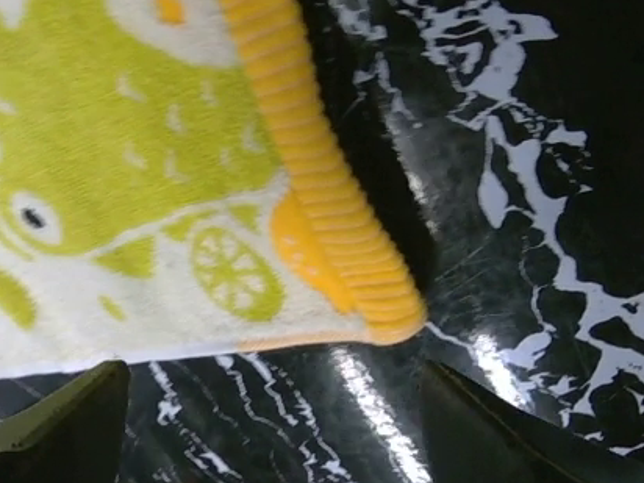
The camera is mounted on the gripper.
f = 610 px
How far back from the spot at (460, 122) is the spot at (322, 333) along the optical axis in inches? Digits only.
2
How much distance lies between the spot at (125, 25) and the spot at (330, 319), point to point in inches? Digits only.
4
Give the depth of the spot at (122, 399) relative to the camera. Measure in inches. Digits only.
6
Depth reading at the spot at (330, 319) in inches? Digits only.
8
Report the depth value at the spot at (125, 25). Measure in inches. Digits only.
6
